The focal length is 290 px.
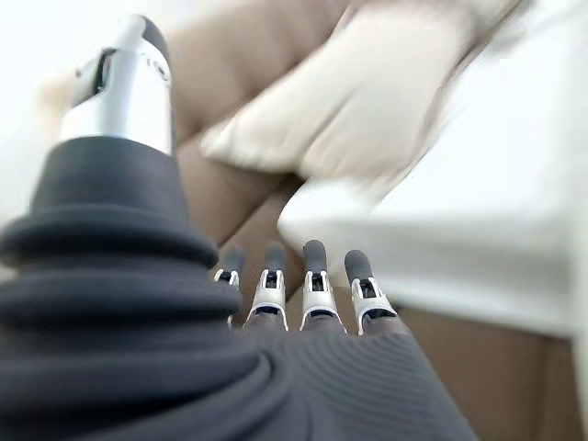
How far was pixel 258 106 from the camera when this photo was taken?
2.080 feet

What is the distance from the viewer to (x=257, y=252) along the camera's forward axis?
0.59 metres

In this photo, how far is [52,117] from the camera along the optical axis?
536 millimetres

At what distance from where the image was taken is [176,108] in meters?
0.56

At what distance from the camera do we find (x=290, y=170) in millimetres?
652

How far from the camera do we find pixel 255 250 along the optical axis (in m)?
0.59

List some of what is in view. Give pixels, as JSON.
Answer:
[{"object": "white pillow", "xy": [367, 83]}]

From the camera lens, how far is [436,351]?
15.68 inches

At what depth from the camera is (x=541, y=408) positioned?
301mm
